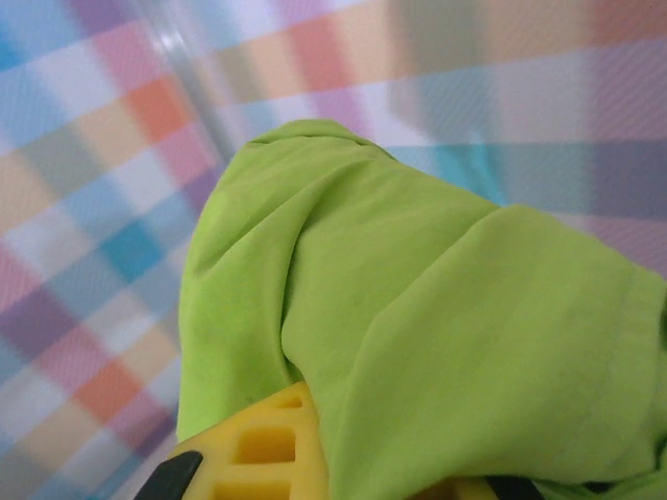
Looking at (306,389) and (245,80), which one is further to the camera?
(245,80)

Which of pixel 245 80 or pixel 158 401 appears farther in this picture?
pixel 158 401

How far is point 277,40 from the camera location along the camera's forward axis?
0.558m

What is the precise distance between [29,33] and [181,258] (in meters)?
0.400

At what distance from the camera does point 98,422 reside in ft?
2.283

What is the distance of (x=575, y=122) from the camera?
0.397 m

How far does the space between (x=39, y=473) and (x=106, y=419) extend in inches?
4.41

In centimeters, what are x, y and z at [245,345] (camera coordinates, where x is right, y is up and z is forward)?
(-2.1, -2.3, 9.9)

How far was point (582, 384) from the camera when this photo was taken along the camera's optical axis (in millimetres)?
59

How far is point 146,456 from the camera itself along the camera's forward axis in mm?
758

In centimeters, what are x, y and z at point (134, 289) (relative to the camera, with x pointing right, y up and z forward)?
(-34.6, -6.9, 71.1)

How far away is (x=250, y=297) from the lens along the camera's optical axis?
0.097 metres

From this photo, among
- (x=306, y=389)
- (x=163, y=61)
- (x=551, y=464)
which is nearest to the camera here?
(x=551, y=464)

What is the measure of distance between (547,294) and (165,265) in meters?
0.760

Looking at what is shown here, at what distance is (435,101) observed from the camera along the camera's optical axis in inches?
18.65

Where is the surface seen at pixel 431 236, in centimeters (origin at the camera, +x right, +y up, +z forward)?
(2.0, 0.3, 8.3)

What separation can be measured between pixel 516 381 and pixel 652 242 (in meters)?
0.473

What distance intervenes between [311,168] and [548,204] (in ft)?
1.430

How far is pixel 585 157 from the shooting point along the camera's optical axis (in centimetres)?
41.2

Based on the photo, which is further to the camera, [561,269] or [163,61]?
[163,61]

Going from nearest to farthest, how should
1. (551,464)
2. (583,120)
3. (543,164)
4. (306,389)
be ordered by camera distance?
(551,464) < (306,389) < (583,120) < (543,164)

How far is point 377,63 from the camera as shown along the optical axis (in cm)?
48.8

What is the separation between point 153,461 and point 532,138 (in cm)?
78.8
